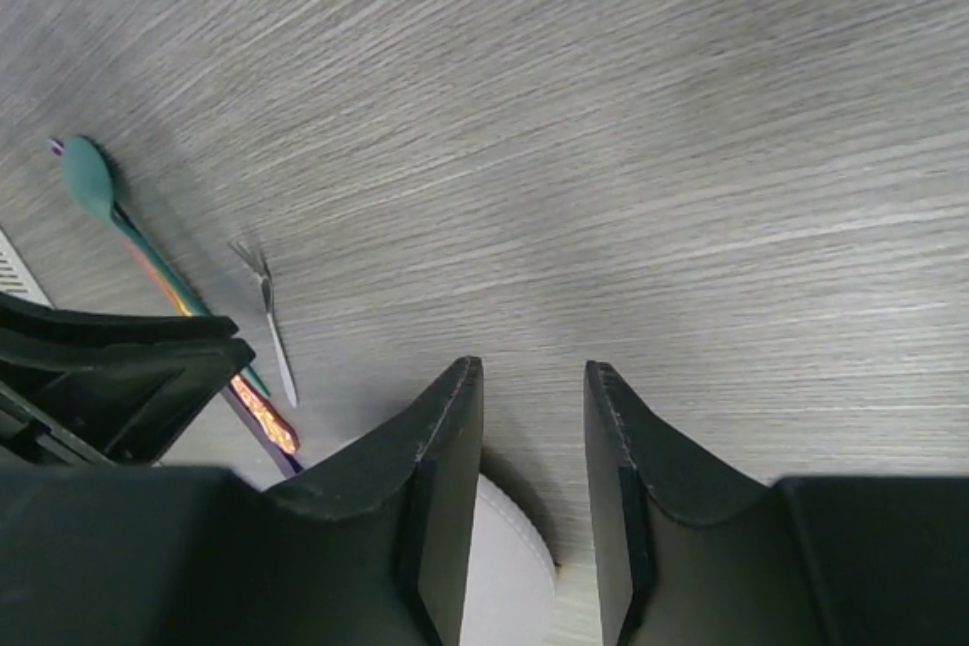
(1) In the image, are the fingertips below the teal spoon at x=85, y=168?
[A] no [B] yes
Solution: [B]
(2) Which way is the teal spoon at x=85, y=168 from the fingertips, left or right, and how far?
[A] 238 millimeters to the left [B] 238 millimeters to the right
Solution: [A]
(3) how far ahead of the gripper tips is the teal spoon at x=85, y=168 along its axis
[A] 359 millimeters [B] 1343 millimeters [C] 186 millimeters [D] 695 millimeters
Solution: [C]
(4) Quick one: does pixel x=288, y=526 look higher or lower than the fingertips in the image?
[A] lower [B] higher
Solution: [A]
